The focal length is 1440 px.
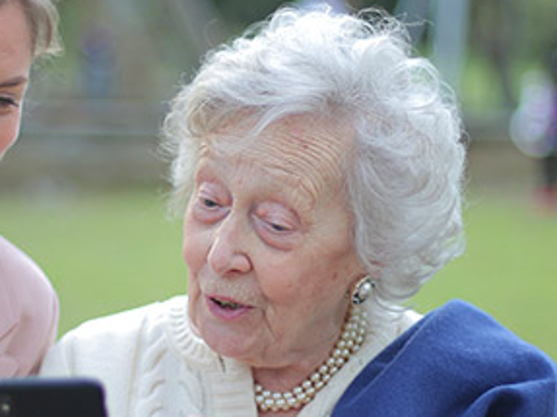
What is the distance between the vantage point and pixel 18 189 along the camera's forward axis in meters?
18.3

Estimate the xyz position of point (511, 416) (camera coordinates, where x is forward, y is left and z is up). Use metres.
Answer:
(2.69, -0.43, -0.39)

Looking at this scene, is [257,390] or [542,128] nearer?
[257,390]

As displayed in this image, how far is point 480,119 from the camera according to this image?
76.2 feet

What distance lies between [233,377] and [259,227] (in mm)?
329

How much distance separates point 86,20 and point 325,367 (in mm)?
19564

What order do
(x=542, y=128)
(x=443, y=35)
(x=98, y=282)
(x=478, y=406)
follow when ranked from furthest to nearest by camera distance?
(x=443, y=35) > (x=542, y=128) > (x=98, y=282) > (x=478, y=406)

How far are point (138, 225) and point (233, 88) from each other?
13133 mm

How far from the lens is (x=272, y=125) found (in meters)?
2.85

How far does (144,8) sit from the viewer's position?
75.0ft

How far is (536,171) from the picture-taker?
20654 mm

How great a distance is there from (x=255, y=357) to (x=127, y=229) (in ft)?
41.8

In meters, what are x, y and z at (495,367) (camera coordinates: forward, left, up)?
(2.75, -0.41, -0.30)

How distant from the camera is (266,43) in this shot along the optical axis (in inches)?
116

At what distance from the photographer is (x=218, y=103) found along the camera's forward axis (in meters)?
2.90

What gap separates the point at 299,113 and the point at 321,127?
0.16 feet

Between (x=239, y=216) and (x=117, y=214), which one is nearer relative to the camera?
(x=239, y=216)

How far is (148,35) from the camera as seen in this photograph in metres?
22.5

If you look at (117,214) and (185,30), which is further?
(185,30)

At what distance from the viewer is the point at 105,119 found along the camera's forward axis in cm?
2038

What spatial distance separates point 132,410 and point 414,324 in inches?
23.8

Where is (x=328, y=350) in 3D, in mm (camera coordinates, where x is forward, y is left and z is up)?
(2966, -104, -292)

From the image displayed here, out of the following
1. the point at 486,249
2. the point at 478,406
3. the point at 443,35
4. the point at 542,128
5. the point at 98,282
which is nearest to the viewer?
the point at 478,406
